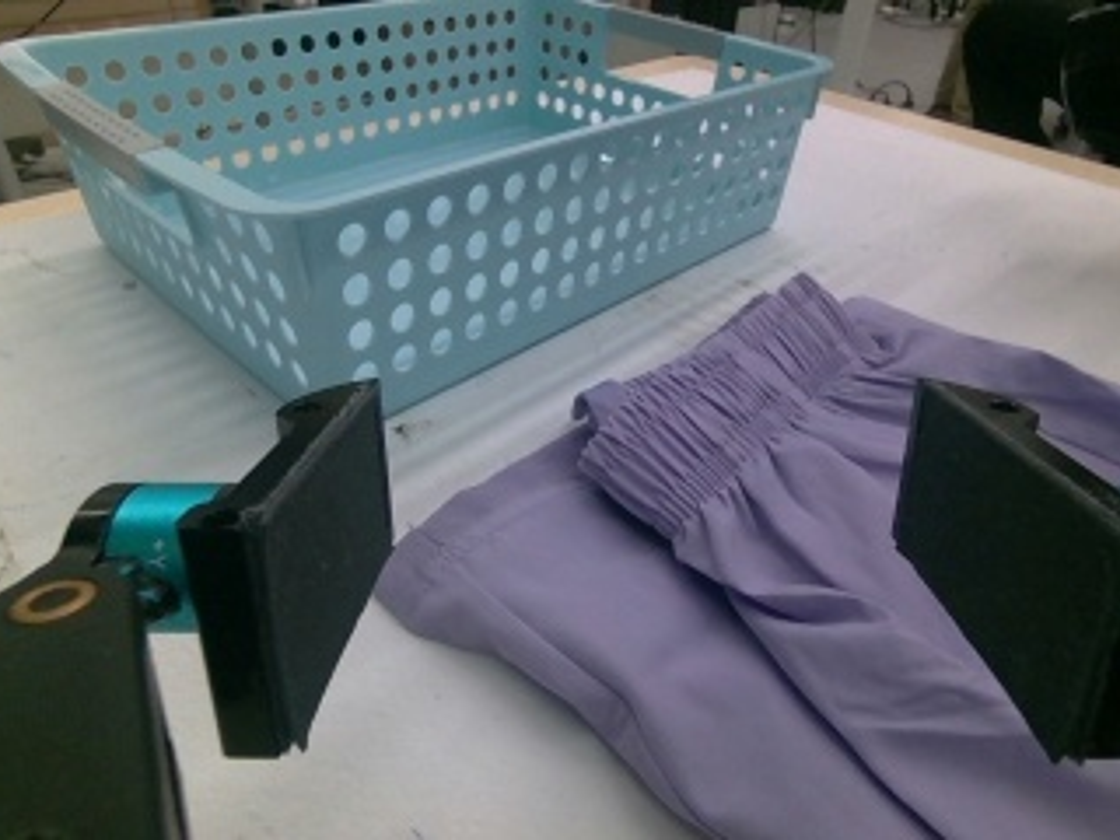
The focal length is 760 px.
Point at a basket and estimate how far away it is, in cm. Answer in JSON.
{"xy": [470, 218], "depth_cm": 23.5}
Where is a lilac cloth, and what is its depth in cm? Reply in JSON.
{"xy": [820, 726], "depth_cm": 15.9}
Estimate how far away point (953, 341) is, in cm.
26.9
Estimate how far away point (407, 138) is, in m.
0.434
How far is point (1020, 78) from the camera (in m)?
1.718
